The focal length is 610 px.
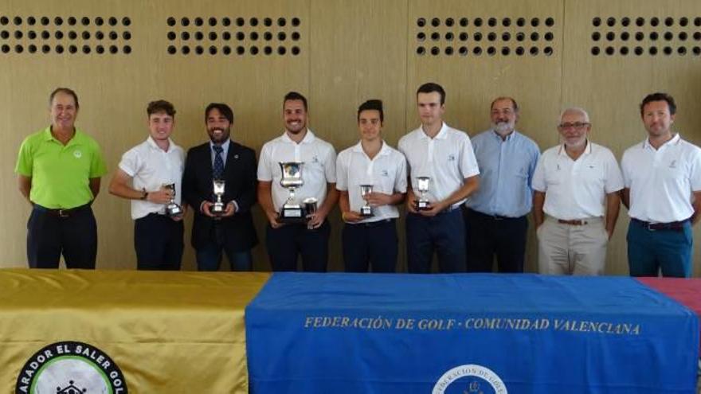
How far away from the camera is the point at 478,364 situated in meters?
2.21

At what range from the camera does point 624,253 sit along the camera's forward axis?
15.9ft

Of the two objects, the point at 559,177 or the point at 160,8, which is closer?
the point at 559,177

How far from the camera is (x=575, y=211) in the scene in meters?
3.71

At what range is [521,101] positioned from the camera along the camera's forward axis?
4754mm

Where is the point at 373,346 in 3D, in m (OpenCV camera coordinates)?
(0.08, 0.55, 2.24)

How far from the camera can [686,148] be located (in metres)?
3.63

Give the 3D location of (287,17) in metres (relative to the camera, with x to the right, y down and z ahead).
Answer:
(-0.50, -1.41, 4.80)

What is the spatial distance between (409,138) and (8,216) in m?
3.39

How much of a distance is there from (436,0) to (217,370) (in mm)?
3481

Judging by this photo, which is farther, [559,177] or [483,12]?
[483,12]

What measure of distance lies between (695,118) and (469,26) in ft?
6.17

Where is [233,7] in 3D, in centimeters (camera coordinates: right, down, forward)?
(-93, -150, 482)

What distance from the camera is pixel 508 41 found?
4.74 meters

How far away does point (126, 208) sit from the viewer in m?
5.00

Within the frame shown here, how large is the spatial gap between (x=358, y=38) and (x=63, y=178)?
2.35 meters

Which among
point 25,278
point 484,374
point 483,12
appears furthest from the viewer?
point 483,12

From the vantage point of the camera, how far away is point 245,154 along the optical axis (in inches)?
165

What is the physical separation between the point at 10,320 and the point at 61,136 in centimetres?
202

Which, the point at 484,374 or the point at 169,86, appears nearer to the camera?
the point at 484,374

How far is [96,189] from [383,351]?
9.13 ft

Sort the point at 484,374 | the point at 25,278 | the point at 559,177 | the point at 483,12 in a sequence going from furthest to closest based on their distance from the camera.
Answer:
1. the point at 483,12
2. the point at 559,177
3. the point at 25,278
4. the point at 484,374

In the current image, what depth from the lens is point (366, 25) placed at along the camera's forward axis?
4738 millimetres
